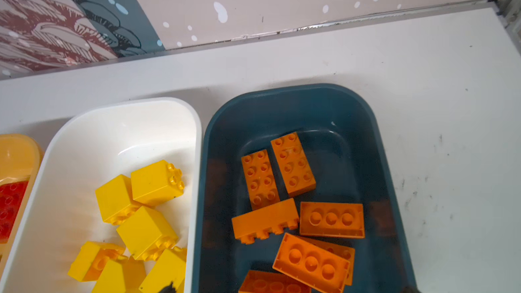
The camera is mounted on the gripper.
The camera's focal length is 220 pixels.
The translation of the orange brick at (304, 260) that puts it where the yellow brick at (157, 184) is, in camera coordinates, is 15 centimeters left, 6 centimeters up and 3 centimeters forward.
Toward the dark teal tray at (330, 116), the orange brick at (304, 260) must move in the image in this vertical direction: up.
Carrying the dark teal tray at (330, 116) to the yellow brick at (157, 184) means a horizontal move to the left in the frame.
